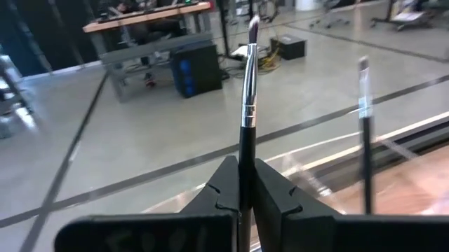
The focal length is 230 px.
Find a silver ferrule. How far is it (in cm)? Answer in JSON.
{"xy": [250, 80], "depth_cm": 8.3}
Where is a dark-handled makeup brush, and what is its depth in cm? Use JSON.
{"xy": [247, 151], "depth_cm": 8.9}
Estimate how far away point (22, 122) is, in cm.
253.0
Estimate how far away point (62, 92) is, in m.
3.17
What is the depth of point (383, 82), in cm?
208.6
